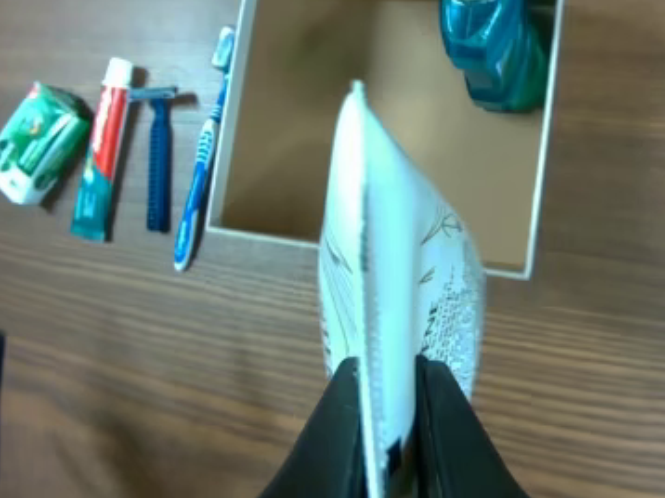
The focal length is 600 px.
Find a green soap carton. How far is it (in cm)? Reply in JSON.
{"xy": [43, 136], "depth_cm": 47.3}
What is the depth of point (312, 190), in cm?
45.5
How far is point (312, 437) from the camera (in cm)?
6.6
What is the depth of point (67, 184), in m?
0.496
